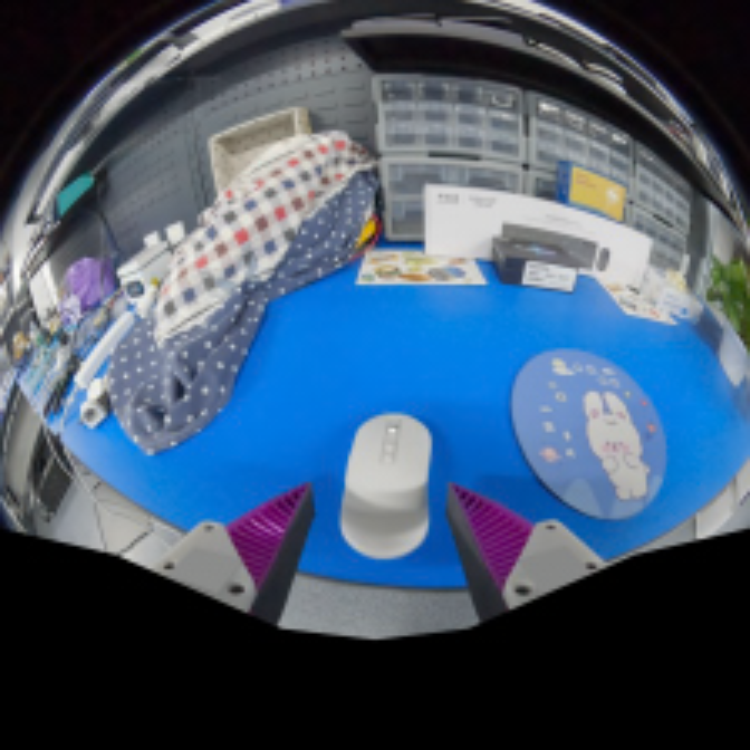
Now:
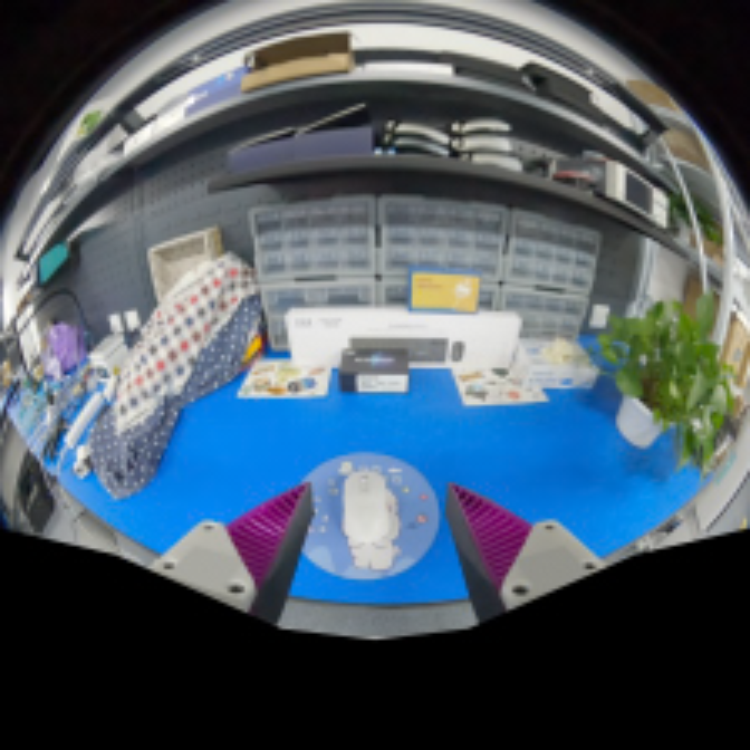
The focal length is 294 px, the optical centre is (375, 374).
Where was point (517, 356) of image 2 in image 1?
[647, 277]
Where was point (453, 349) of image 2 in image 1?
[600, 256]
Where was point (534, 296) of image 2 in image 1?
[653, 223]
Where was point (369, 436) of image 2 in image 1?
[563, 332]
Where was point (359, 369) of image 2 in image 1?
[526, 256]
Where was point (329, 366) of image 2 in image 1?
[473, 257]
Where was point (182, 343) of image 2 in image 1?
[276, 209]
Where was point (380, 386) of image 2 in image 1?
[547, 279]
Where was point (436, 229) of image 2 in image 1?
[579, 134]
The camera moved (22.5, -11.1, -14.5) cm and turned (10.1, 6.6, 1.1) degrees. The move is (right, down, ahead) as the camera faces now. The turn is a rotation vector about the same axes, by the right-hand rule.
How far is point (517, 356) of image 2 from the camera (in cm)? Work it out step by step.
Same point in image 1: (647, 277)
Lens distortion: too large to triangulate
Depth by eye ≈ 64.3 cm
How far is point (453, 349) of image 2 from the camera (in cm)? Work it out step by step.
Same point in image 1: (600, 256)
Lens distortion: too large to triangulate
Depth by eye ≈ 65.9 cm
